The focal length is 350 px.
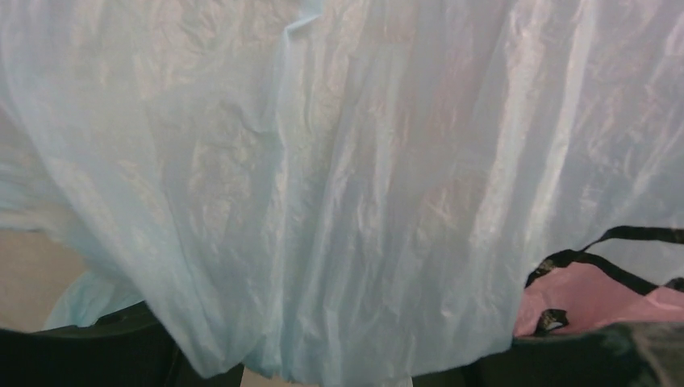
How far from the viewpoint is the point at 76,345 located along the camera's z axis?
46 mm

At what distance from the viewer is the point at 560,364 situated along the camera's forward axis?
43 millimetres

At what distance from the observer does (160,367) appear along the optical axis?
6.5 centimetres

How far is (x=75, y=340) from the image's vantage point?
46mm

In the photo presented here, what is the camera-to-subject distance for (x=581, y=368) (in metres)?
0.039

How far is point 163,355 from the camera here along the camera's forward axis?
67 millimetres

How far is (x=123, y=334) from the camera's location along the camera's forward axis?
5.9cm

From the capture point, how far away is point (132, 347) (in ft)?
0.188

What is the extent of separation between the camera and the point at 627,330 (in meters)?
0.034
